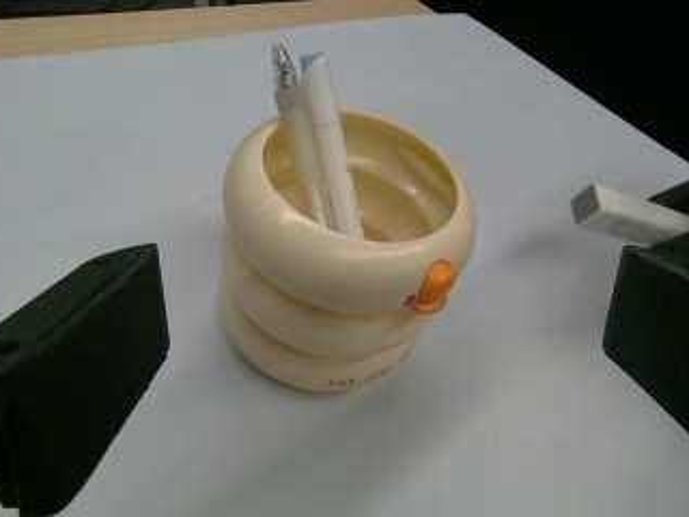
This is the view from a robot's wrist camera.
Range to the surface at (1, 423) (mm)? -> 57
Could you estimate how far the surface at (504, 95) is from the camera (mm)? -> 475
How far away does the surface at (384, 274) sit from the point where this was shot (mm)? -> 157
